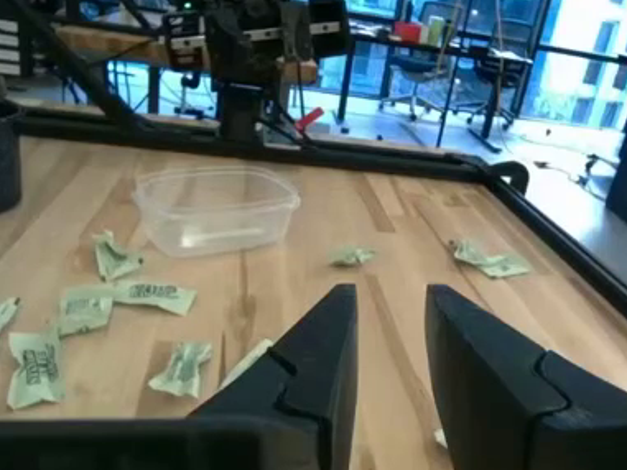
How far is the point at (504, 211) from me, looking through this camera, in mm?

About 691 mm.

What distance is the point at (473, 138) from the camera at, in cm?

440.4 cm or so.

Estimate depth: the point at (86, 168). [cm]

The camera is 63.2 cm from the point at (86, 168).

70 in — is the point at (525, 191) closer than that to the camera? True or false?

true

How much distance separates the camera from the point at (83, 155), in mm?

Approximately 671 mm.

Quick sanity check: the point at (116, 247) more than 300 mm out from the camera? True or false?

true

